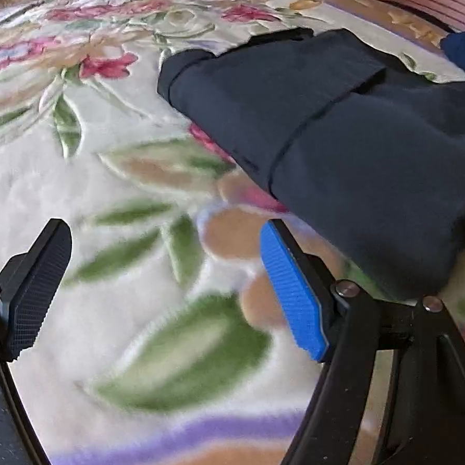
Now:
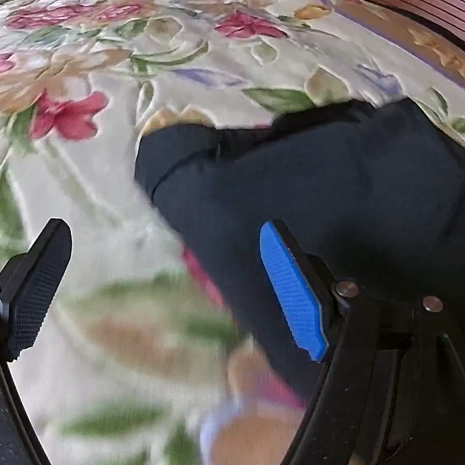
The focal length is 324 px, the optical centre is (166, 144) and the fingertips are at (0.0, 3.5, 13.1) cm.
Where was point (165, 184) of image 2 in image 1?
[176, 81]
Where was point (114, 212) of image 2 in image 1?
[142, 111]
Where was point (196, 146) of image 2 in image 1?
[196, 56]
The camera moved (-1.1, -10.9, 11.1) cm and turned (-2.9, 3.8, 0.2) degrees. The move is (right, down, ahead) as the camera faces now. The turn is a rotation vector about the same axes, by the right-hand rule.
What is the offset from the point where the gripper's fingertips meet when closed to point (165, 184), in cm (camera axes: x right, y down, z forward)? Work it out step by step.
Match in image 1: (176, 81)
Lens distortion: small
Without the rotation = (176, 81) rotated by (2.9, -3.8, -0.2) degrees = (154, 64)
Disparity in y = 64 − 184 = -120 px
Pixels from centre = 64 − 144 = -80 px
Depth = (focal length × move down − pixels from centre × move ahead) / disparity = (324 × (-10.9) − (-80) × 11.1) / (-120) = (-3531.6 − (-888)) / (-120) = -2643.6 / (-120) = 22.0 cm
Right of the camera = (x − centre x) × depth / focal length = (165 − 166) × 22.0 / 324 = -0.1 cm
Down from the camera = (y − centre y) × depth / focal length = (184 − 144) × 22.0 / 324 = 2.7 cm
Offset = (right, down, depth) − fingertips = (-0.1, 2.7, 22.0) − (0.0, 3.5, 13.1) = (-0.1, -0.8, 8.9) cm
Would closing now pinch that exact spot? no
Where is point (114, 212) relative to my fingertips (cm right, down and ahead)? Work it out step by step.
Match in image 1: (142, 111)
Lens distortion: small
Without the rotation = (142, 111) rotated by (2.9, -3.8, -0.2) degrees = (120, 94)
Disparity in y = 94 − 212 = -118 px
Pixels from centre = 94 − 144 = -50 px
Depth = (focal length × move down − pixels from centre × move ahead) / disparity = (324 × (-10.9) − (-50) × 11.1) / (-118) = (-3531.6 − (-555)) / (-118) = -2976.6 / (-118) = 25.2 cm
Right of the camera = (x − centre x) × depth / focal length = (114 − 166) × 25.2 / 324 = -4.0 cm
Down from the camera = (y − centre y) × depth / focal length = (212 − 144) × 25.2 / 324 = 5.3 cm
Offset = (right, down, depth) − fingertips = (-4.0, 5.3, 25.2) − (0.0, 3.5, 13.1) = (-4.0, 1.8, 12.1) cm
Would closing now pinch that exact spot? no
